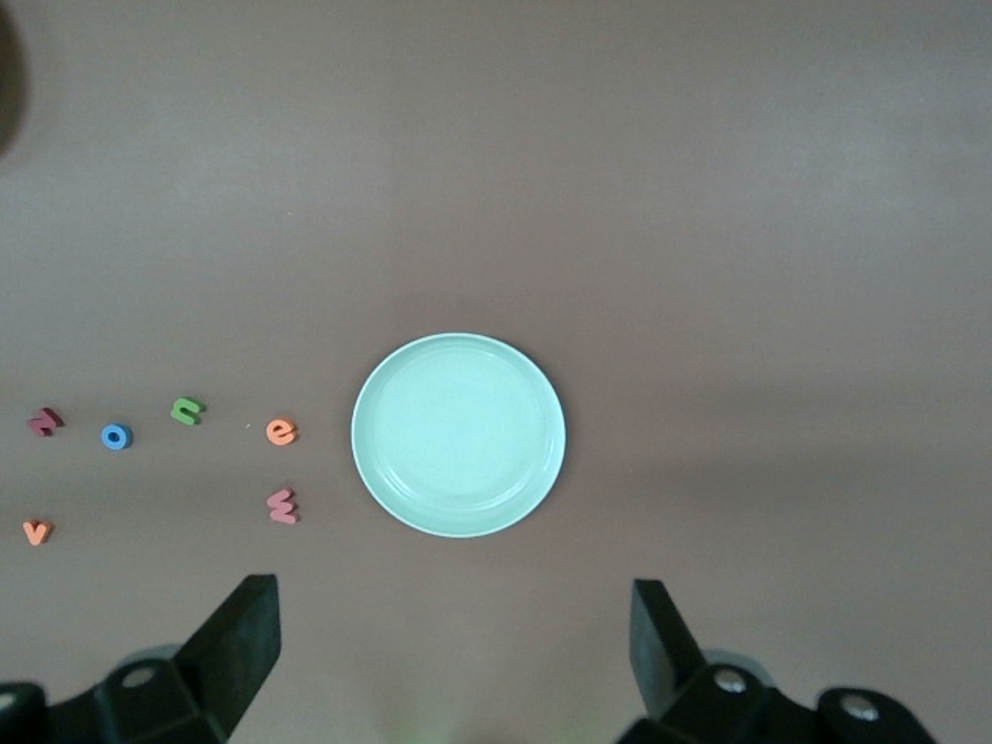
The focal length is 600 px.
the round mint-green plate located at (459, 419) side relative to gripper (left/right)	left
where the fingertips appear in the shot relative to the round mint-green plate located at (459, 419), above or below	below
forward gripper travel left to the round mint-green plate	41 centimeters
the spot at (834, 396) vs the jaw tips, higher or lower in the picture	higher
